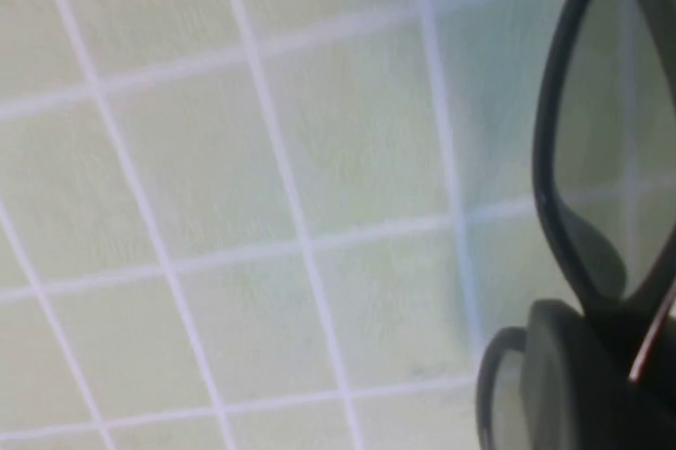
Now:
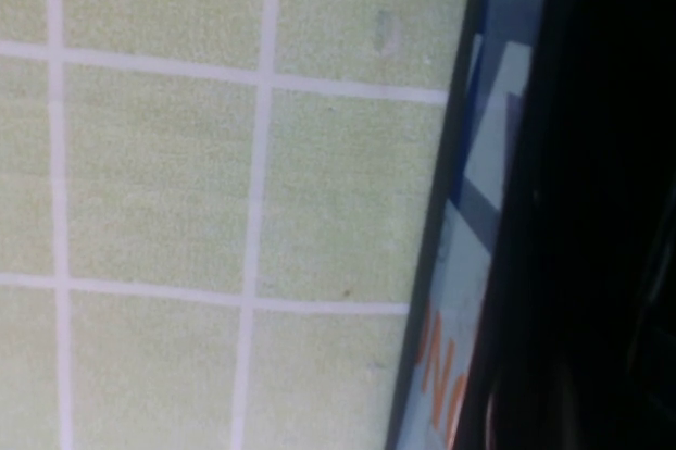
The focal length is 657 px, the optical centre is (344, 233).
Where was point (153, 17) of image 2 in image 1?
out of view
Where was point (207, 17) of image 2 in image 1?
out of view
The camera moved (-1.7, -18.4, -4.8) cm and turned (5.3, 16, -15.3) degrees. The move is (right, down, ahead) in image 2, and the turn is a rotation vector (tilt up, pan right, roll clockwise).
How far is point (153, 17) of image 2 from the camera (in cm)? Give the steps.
In image 1: out of view, so can't triangulate
Depth ≈ 12.7 cm
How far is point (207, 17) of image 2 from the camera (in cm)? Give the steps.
In image 1: out of view, so can't triangulate
Depth ≈ 12.8 cm
